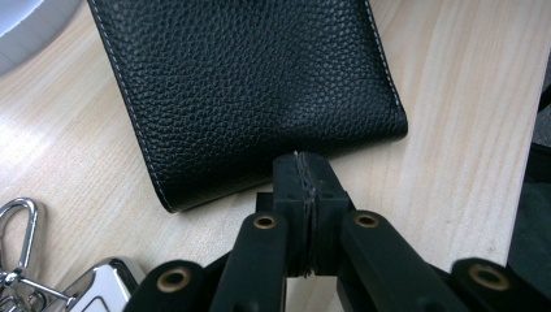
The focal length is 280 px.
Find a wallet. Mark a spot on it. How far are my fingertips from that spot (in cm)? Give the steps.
Where the fingertips would meet: at (301, 172), depth ≈ 11.2 cm
Wallet: at (254, 77), depth ≈ 9.4 cm
Forward = object depth − fingertip depth = 9.4 − 11.2 = -1.8 cm
Right of the fingertips ≈ -1.7 cm
Down from the fingertips ≈ -3.3 cm
Distance = √(forward² + right² + down²) = √((-1.8)² + (-1.7)² + (-3.3)²) = 4.1 cm
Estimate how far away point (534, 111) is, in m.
0.122
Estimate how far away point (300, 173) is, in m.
0.084
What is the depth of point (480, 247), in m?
0.100
